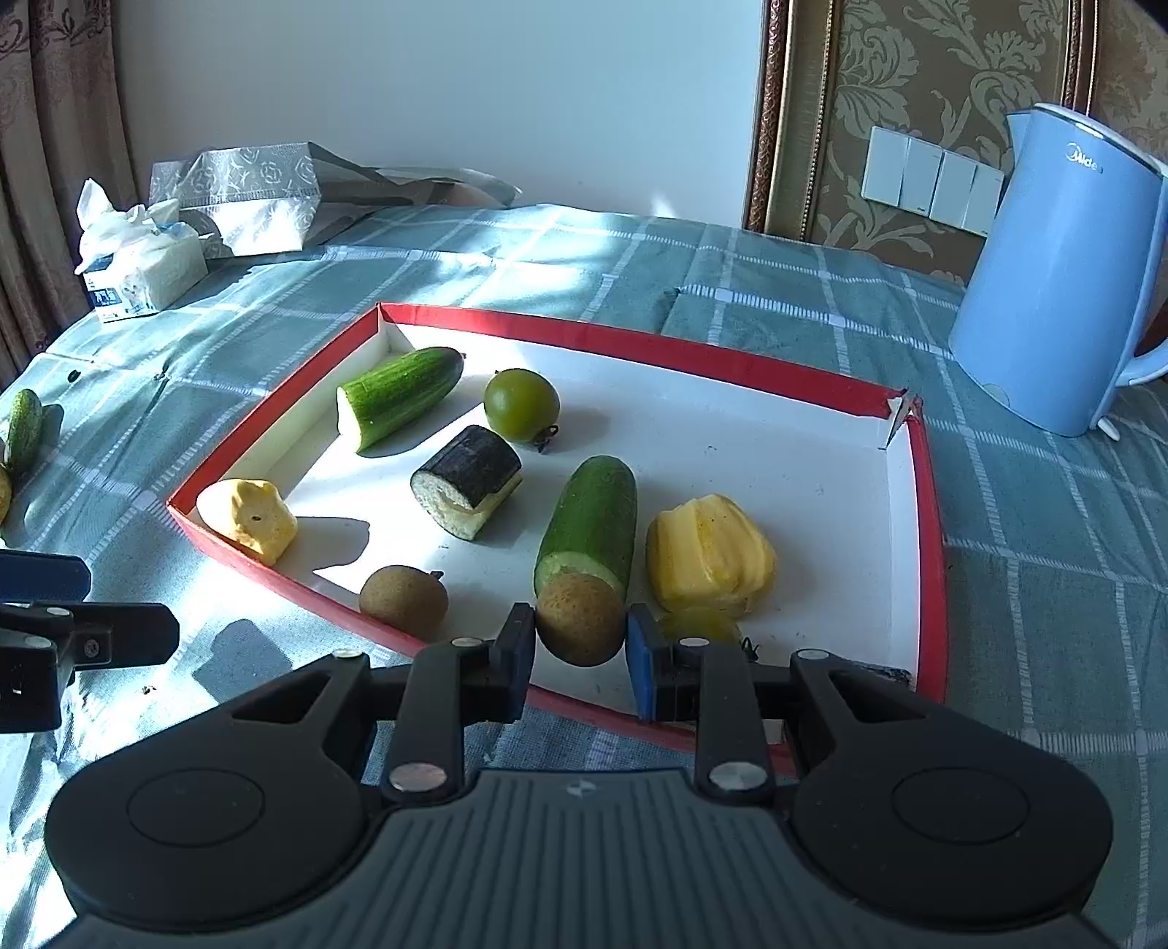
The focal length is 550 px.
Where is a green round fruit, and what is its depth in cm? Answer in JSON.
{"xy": [520, 404], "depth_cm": 24.6}
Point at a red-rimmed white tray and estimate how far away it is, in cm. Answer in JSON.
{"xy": [621, 340], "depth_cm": 28.3}
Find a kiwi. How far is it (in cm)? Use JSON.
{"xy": [404, 599], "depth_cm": 17.4}
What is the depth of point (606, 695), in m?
0.178
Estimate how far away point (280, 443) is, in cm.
26.0
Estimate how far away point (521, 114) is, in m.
0.578
